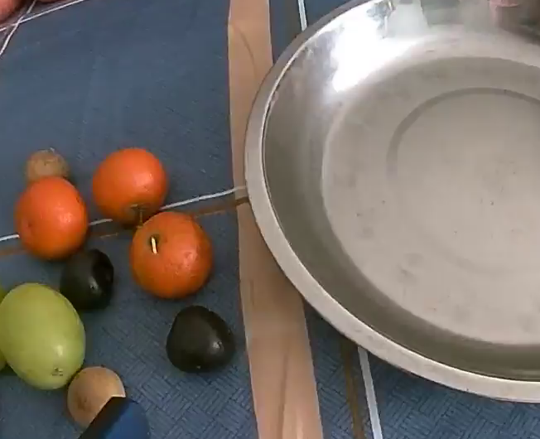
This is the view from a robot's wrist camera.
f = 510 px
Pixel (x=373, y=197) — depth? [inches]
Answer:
9.1 inches or so.
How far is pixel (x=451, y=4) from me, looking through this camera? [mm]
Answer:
Estimated at 261 millimeters.
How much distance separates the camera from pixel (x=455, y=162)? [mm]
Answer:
Approximately 234 millimeters.
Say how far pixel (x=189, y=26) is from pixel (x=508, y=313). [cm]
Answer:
It comes to 25.8 centimeters.
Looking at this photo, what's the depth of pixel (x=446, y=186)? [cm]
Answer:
That's 22.8 centimeters.
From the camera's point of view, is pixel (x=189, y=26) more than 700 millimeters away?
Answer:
No
